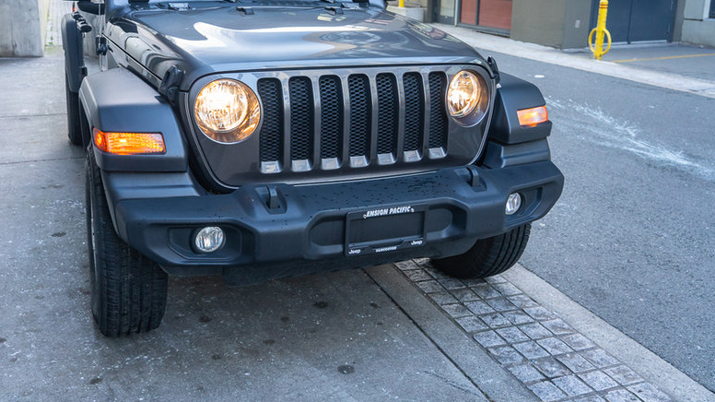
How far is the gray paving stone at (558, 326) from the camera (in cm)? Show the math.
Opposite edges: (540, 322), (576, 333)
Actual span ≈ 19.2 cm
Span in pixels = √((576 − 540)² + (333 − 322)²) = 38 px
Focal length ≈ 690 px
Depth = focal length × actual span / span in pixels = 690 × 19.2 / 38 = 348.6 cm
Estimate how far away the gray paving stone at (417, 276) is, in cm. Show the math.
Opposite edges: (403, 270), (431, 279)
Actual span ≈ 17.5 cm
Span in pixels = √((431 − 403)² + (279 − 270)²) = 29 px
Depth = focal length × actual span / span in pixels = 690 × 17.5 / 29 = 416.4 cm
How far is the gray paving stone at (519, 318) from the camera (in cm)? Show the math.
Opposite edges: (503, 315), (533, 322)
Actual span ≈ 16.0 cm
Span in pixels = √((533 − 503)² + (322 − 315)²) = 31 px
Depth = focal length × actual span / span in pixels = 690 × 16.0 / 31 = 356.1 cm
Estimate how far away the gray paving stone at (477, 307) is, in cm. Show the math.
Opposite edges: (464, 302), (494, 310)
Actual span ≈ 16.5 cm
Span in pixels = √((494 − 464)² + (310 − 302)²) = 31 px
Depth = focal length × actual span / span in pixels = 690 × 16.5 / 31 = 367.3 cm
